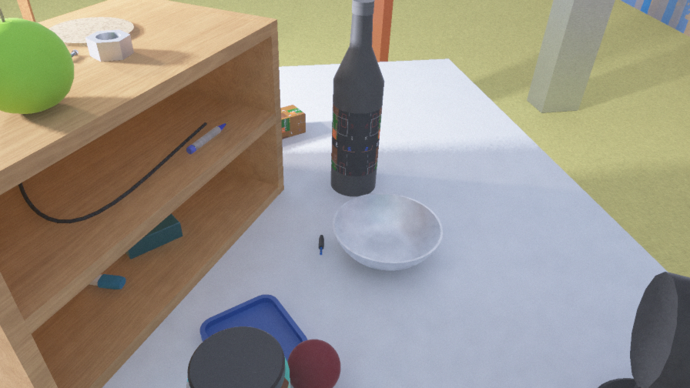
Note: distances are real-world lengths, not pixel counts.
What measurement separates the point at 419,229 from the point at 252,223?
9.78 inches

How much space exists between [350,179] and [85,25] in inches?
16.50

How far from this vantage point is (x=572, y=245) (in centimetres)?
74.9

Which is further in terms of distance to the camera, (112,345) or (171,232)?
(171,232)

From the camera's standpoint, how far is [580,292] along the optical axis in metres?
0.671

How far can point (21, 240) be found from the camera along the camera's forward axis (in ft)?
1.633

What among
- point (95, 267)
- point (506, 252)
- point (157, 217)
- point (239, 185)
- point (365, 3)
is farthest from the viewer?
point (239, 185)

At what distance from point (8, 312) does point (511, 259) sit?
1.949 ft

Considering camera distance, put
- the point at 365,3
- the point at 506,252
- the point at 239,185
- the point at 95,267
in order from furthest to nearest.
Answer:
the point at 239,185, the point at 506,252, the point at 365,3, the point at 95,267

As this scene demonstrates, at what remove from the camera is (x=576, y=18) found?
2.243 metres

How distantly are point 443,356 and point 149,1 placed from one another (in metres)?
0.619

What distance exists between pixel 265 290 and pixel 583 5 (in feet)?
7.064

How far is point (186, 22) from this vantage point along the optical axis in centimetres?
65.2

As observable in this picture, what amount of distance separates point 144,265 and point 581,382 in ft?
1.781

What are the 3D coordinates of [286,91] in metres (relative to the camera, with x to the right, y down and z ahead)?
(-0.133, -0.230, 1.147)

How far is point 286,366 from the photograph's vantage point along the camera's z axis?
1.392 feet

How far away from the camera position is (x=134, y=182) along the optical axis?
0.584 m

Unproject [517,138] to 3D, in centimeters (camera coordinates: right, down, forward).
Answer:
(34.3, -11.1, 101.1)

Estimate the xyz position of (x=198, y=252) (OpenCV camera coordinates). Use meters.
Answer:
(-0.197, 0.079, 0.682)

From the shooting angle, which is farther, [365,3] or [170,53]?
[365,3]

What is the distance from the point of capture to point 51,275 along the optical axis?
0.461 meters

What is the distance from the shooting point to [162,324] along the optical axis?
0.604 metres

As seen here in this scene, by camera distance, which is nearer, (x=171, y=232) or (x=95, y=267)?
(x=95, y=267)
